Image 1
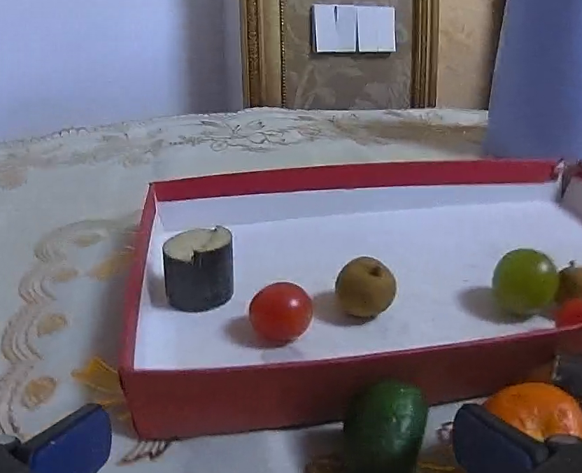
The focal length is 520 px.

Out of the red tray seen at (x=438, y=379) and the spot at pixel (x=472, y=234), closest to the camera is the red tray seen at (x=438, y=379).
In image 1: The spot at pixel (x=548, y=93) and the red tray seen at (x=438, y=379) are 14.4 in apart.
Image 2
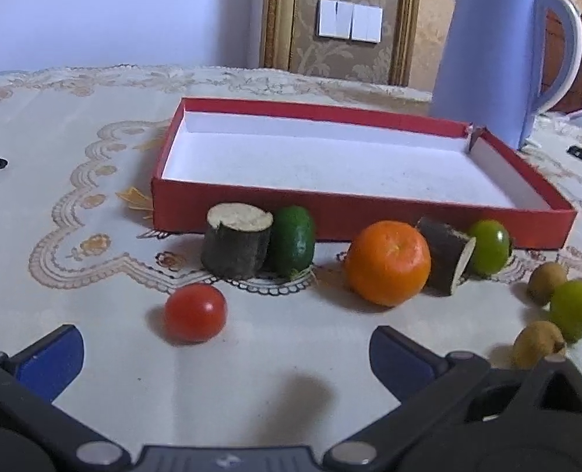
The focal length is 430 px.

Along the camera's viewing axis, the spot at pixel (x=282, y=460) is 2.4 in out.
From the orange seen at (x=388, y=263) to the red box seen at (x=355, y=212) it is 2.1 in.
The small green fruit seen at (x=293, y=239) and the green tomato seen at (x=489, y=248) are 4.8 in apart.
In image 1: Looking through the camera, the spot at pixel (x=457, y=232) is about 12.8 in away.
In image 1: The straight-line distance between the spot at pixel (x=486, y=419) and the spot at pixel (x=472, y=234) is 8.8 in.
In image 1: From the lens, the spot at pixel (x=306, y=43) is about 34.8 in away.
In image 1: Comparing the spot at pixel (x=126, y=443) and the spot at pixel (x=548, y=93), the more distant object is the spot at pixel (x=548, y=93).
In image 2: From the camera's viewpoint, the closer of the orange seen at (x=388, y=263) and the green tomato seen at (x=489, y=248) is the orange.
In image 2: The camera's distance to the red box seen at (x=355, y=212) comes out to 10.0 in.
